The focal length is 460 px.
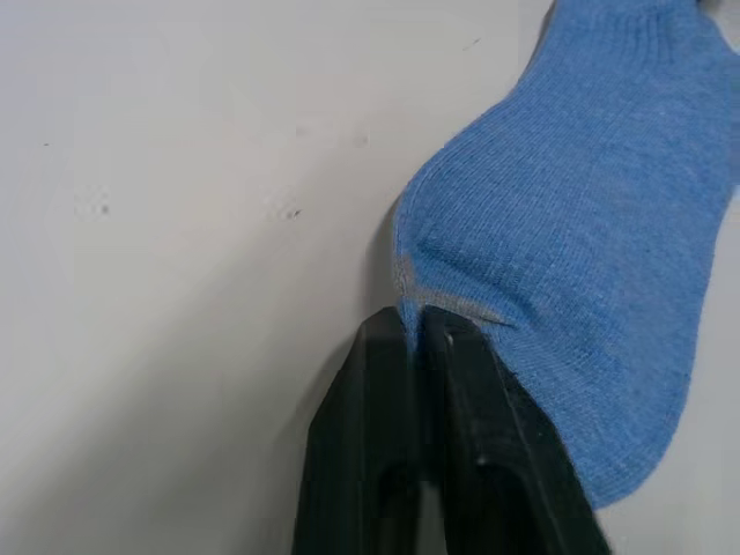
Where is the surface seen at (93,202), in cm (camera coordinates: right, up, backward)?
(-6.6, 1.8, -10.8)

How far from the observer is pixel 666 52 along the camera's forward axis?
158 mm

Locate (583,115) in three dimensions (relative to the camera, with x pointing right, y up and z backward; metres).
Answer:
(0.065, 0.049, -0.136)

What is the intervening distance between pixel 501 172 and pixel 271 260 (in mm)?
63

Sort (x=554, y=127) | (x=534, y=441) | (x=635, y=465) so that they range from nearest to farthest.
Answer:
(x=534, y=441), (x=635, y=465), (x=554, y=127)

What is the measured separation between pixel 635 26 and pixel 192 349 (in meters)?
0.184

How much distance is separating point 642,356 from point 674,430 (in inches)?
0.66

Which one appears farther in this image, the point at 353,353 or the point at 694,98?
the point at 694,98

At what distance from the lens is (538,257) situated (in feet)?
0.347

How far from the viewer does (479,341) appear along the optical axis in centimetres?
7.7

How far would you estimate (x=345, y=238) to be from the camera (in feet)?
0.373

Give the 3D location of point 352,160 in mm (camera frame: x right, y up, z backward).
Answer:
(-5, 32, -124)

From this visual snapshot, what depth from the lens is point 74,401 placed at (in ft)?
0.290

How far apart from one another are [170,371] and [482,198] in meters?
0.082

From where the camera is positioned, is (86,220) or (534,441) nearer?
(534,441)

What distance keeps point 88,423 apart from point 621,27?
202mm

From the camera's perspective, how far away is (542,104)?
0.447 ft

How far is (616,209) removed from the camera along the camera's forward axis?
0.393 feet

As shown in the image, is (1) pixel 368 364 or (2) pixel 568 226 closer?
(1) pixel 368 364

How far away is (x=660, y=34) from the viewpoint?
0.532 feet

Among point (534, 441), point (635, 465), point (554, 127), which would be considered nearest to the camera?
point (534, 441)

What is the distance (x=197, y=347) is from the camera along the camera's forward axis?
0.097m

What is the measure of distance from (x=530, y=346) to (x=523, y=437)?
0.137 feet
